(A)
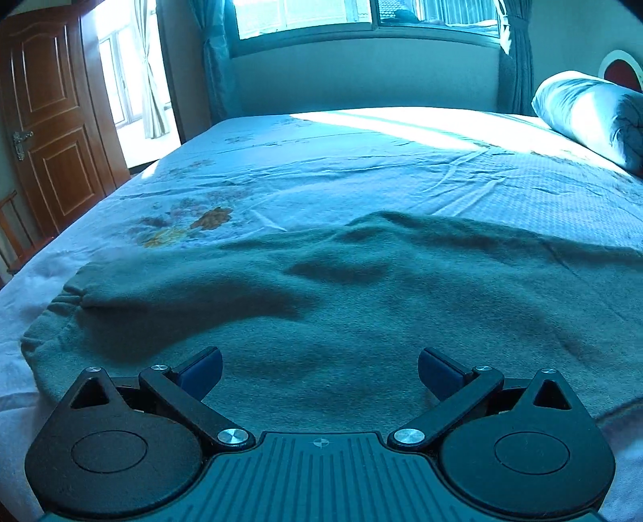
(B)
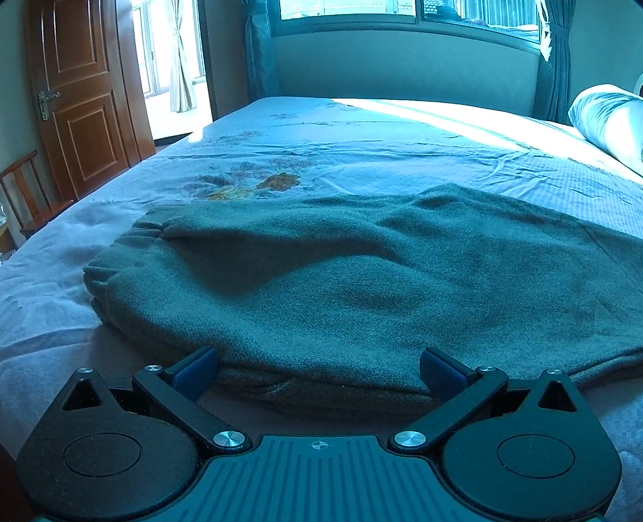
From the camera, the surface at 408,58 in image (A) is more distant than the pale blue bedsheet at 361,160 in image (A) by 31.4 inches.
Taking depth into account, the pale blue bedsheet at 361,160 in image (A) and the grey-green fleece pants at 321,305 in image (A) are 14.2 inches apart.
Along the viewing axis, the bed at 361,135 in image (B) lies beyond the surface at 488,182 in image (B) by 8.6 inches.
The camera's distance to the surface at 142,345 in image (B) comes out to 6.6 inches.
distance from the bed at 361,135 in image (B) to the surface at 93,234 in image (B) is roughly 20.6 inches
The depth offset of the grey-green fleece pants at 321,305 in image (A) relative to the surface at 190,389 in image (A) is 4.2 inches.
